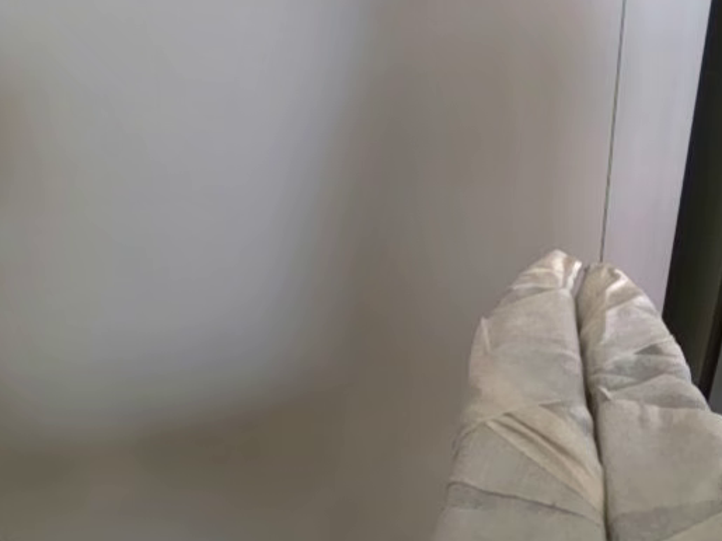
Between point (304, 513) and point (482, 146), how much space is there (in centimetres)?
33.5

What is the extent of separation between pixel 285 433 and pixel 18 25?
1.098 feet

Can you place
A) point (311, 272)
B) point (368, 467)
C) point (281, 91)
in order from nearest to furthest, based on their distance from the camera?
point (281, 91) < point (311, 272) < point (368, 467)

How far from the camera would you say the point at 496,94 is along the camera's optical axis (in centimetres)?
56.4

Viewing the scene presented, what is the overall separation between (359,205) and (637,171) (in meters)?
0.211

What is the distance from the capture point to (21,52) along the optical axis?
45.6cm

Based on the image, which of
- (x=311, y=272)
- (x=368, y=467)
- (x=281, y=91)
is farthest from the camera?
(x=368, y=467)

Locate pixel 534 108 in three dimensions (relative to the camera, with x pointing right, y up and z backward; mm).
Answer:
(109, 101, -580)

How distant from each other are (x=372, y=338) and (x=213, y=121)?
0.205 m

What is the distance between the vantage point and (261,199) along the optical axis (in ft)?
1.801

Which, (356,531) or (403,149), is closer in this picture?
(403,149)

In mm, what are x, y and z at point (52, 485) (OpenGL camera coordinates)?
(-197, -140, -624)

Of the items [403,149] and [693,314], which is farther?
[693,314]

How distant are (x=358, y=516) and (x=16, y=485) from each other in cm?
27.3

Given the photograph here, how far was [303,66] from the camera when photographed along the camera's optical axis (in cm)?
50.7

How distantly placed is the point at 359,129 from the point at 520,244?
163 millimetres

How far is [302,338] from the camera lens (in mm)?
626

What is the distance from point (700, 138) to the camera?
0.689m

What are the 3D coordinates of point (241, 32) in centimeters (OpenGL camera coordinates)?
(-5.7, 11.7, -48.6)

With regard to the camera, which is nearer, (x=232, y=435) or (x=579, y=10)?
(x=579, y=10)

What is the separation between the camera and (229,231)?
0.556 m

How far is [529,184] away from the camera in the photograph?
0.616 meters

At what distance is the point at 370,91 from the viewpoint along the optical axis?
53.2 centimetres
